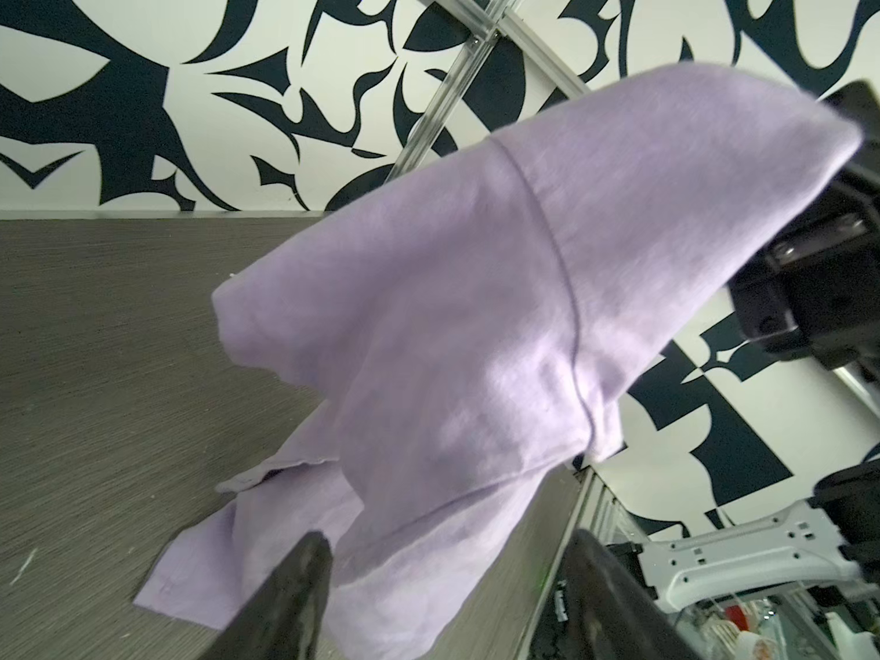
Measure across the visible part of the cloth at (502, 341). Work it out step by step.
True size ≈ 13.1 cm
Opposite edges: (355, 202), (616, 449)
Size in pixels = √((616 − 355)² + (449 − 202)²) = 359 px
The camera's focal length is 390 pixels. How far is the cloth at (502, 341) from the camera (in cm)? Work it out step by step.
Distance from the camera = focal length × true size ÷ size in pixels = 390 × 13.1 ÷ 359 = 14.2 cm
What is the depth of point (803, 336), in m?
0.17
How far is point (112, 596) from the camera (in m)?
0.30
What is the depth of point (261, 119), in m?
0.58
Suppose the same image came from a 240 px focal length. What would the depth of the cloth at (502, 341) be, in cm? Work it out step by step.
Distance from the camera = focal length × true size ÷ size in pixels = 240 × 13.1 ÷ 359 = 8.8 cm
